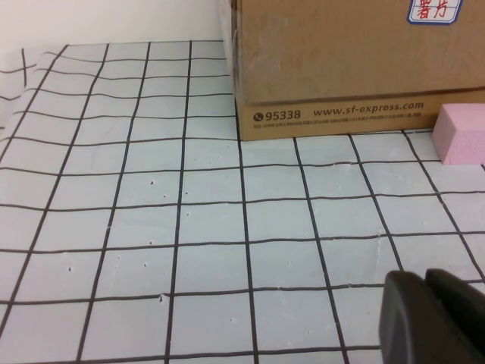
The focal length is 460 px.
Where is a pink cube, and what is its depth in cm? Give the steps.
Position in the image: (462, 133)
Endpoints: (458, 103), (458, 164)
Size in the image = 164 - 103 = 61 px
Physical size ~ 4.9 cm
Distance = focal length * physical size / size in the image = 460 * 4.9 / 61 = 37.0 cm
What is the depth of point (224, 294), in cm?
28.2
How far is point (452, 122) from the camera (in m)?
0.355
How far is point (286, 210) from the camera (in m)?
0.334
